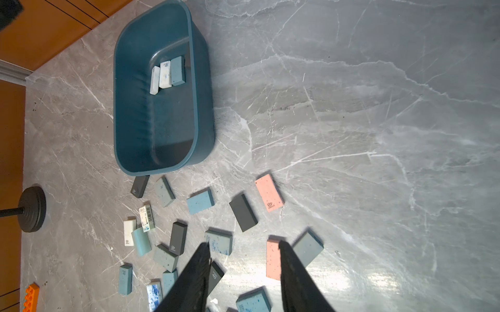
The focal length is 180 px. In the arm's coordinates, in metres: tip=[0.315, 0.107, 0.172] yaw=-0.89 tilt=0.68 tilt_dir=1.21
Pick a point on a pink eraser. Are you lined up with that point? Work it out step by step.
Pink eraser: pixel (266, 187)
Where the gripper would land, going straight down: (288, 204)
Offset right in the picture ≈ -0.029 m
Offset up in the picture ≈ 0.021 m
Picture right, in the arm's axes = (cos(yaw), sin(yaw)) = (cos(-0.89), sin(-0.89)) = (0.629, -0.777)
Picture up, in the arm's axes = (-sin(yaw), cos(yaw)) = (0.777, 0.629)
Move = offset right × picture right + offset up × picture up = -0.029 × (0.629, -0.777) + 0.021 × (0.777, 0.629) = (-0.002, 0.036) m
Target = tip + move = (0.315, 0.107) + (-0.002, 0.036) = (0.313, 0.143) m
Distance to move = √((-0.002)² + 0.036²) = 0.036 m
Lined up (within 0.02 m)? 0.036 ≥ 0.02, so no
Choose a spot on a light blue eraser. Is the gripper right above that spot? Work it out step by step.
Light blue eraser: pixel (200, 202)
Where the gripper would land, going straight down: (288, 204)
Offset right in the picture ≈ -0.138 m
Offset up in the picture ≈ -0.004 m
Picture right, in the arm's axes = (cos(yaw), sin(yaw)) = (cos(-0.89), sin(-0.89)) = (0.629, -0.777)
Picture up, in the arm's axes = (-sin(yaw), cos(yaw)) = (0.777, 0.629)
Move = offset right × picture right + offset up × picture up = -0.138 × (0.629, -0.777) + (-0.004) × (0.777, 0.629) = (-0.090, 0.105) m
Target = tip + move = (0.315, 0.107) + (-0.090, 0.105) = (0.225, 0.212) m
Distance to move = √((-0.090)² + 0.105²) = 0.138 m
Lined up (within 0.02 m)? 0.138 ≥ 0.02, so no
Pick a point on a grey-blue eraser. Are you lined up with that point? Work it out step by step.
Grey-blue eraser: pixel (125, 269)
Where the gripper would land, going straight down: (288, 204)
Offset right in the picture ≈ -0.304 m
Offset up in the picture ≈ -0.132 m
Picture right, in the arm's axes = (cos(yaw), sin(yaw)) = (cos(-0.89), sin(-0.89)) = (0.629, -0.777)
Picture up, in the arm's axes = (-sin(yaw), cos(yaw)) = (0.777, 0.629)
Move = offset right × picture right + offset up × picture up = -0.304 × (0.629, -0.777) + (-0.132) × (0.777, 0.629) = (-0.294, 0.153) m
Target = tip + move = (0.315, 0.107) + (-0.294, 0.153) = (0.021, 0.260) m
Distance to move = √((-0.294)² + 0.153²) = 0.331 m
Lined up (within 0.02 m)? 0.331 ≥ 0.02, so no
